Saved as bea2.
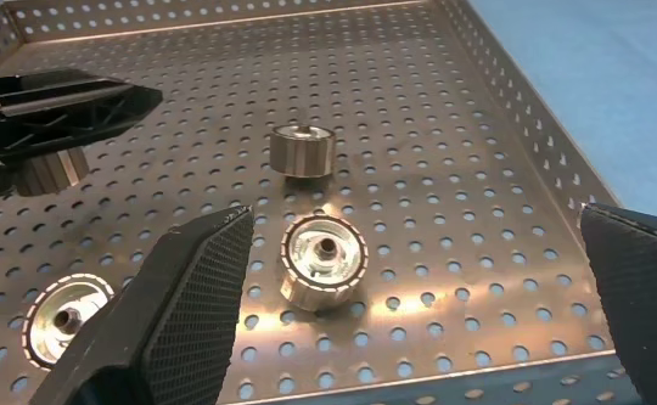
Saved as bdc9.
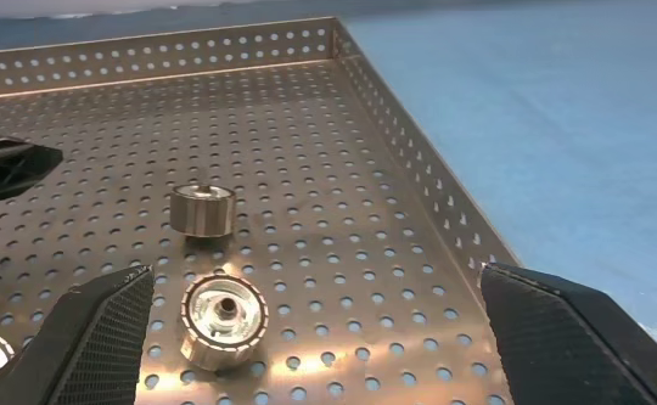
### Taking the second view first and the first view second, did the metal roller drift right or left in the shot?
right

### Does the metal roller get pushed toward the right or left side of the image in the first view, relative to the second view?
right

